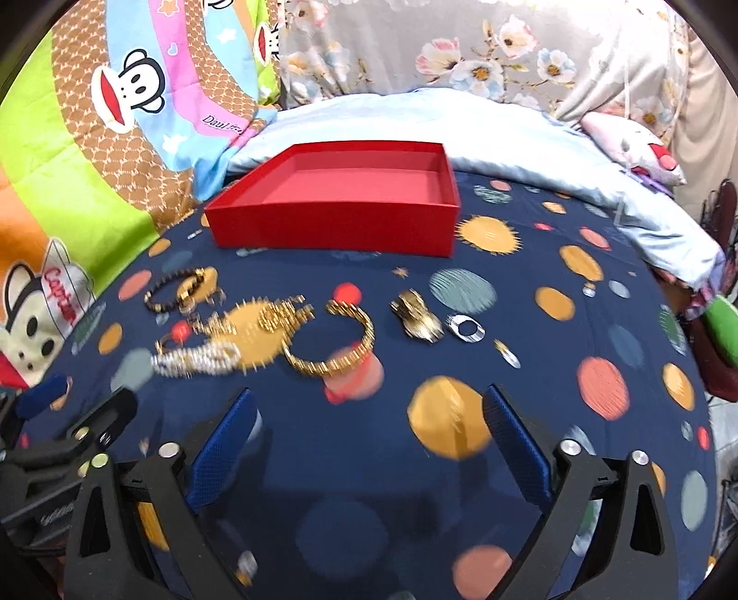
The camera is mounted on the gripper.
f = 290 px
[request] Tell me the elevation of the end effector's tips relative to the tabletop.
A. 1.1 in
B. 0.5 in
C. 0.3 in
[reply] A
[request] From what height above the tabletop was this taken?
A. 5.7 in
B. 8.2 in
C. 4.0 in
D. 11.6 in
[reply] A
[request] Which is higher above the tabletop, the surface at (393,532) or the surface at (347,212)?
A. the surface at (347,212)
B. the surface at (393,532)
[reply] A
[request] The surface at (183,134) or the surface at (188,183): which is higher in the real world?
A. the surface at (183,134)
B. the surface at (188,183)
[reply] A
